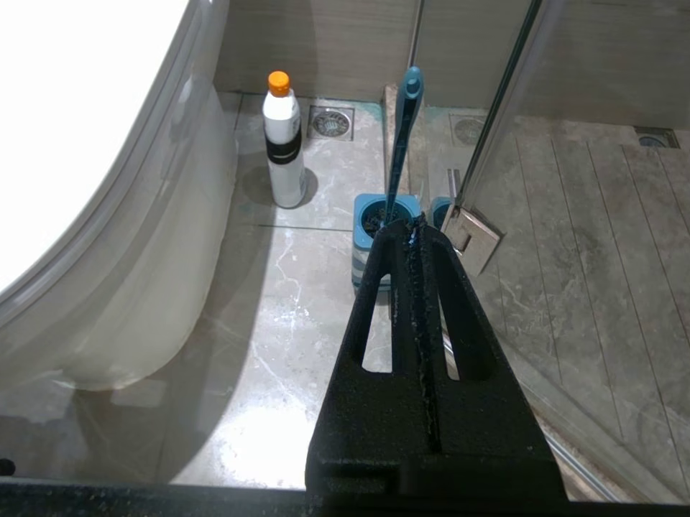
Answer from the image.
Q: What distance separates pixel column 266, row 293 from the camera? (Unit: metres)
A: 0.816
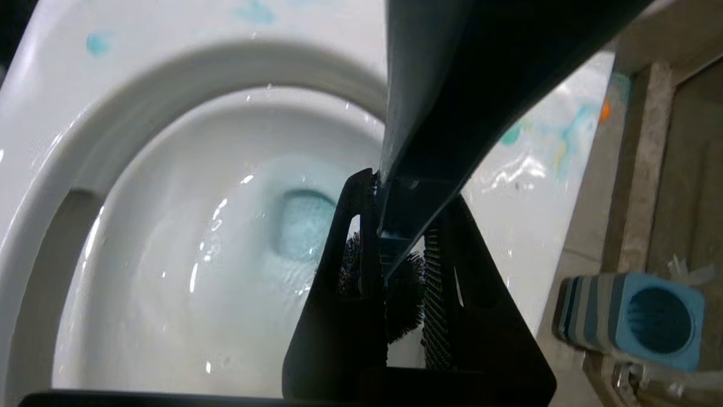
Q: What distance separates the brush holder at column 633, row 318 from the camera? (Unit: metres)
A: 0.505
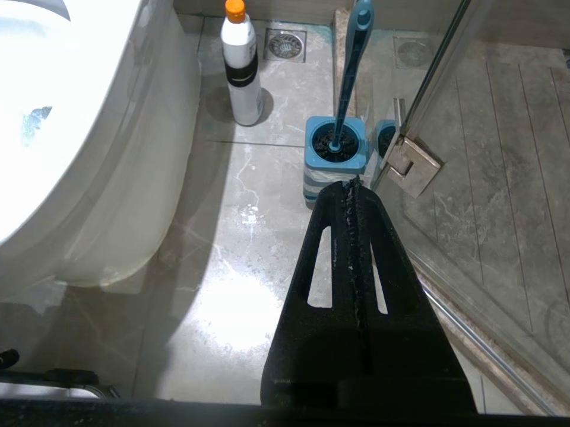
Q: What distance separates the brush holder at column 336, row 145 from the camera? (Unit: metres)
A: 0.642
